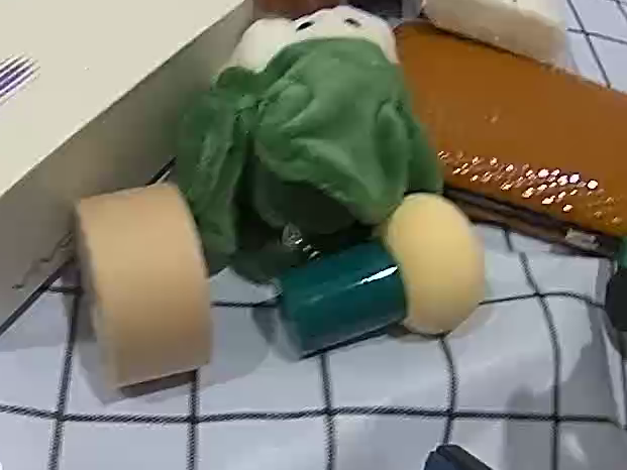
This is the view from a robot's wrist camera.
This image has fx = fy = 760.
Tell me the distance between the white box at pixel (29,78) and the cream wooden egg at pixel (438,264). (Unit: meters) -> 0.114m
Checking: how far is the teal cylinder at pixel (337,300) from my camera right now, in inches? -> 7.5in
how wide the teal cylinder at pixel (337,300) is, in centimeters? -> 3.3cm
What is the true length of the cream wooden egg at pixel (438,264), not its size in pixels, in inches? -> 1.5in
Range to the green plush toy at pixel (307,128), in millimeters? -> 178mm
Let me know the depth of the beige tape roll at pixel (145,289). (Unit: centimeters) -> 16.6cm
